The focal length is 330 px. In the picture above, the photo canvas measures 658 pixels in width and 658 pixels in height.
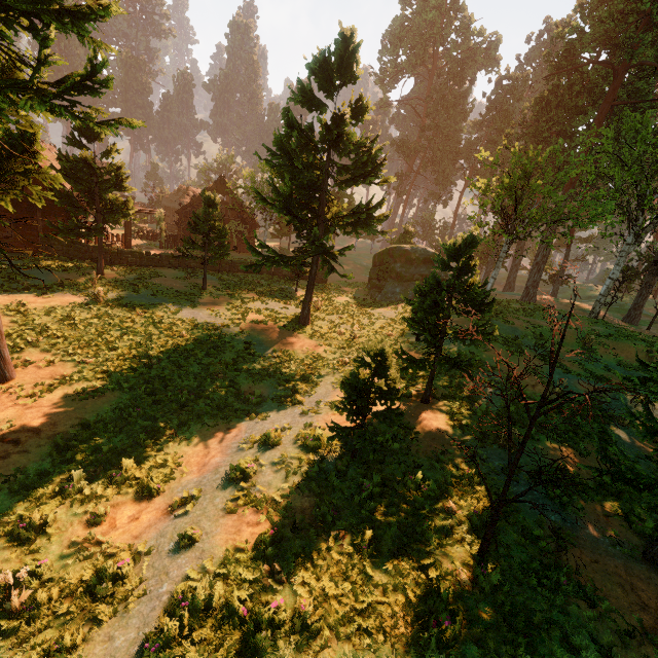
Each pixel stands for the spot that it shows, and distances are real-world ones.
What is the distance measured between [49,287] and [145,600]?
17393mm

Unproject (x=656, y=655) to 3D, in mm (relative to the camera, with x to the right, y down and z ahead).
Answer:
(5408, 5391, 5434)

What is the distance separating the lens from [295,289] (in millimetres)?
27094

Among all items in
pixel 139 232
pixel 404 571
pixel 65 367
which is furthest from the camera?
pixel 139 232

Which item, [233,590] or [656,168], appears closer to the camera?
[233,590]

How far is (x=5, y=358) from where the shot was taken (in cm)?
1101

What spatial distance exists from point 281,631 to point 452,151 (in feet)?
194

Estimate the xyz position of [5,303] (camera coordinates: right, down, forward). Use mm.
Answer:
(-14489, -1129, 14742)

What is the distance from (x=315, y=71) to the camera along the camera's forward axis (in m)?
15.2

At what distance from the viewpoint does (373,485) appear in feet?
26.9

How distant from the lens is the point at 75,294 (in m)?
17.1

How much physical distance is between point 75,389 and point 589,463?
1741 centimetres

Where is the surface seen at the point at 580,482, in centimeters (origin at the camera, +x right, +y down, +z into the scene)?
(711, 435, 930)

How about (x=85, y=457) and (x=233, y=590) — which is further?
(x=85, y=457)

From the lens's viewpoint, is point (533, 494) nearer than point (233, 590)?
No

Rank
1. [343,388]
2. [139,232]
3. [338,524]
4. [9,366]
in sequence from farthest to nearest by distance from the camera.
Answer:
[139,232] > [9,366] > [343,388] > [338,524]

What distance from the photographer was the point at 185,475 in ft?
29.5

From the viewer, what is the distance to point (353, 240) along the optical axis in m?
71.9

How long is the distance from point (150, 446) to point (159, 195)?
174 feet

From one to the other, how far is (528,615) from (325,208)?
56.6 feet

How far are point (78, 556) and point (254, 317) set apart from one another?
14.2m

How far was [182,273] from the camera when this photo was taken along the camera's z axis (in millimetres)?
24688

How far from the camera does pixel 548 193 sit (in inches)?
669
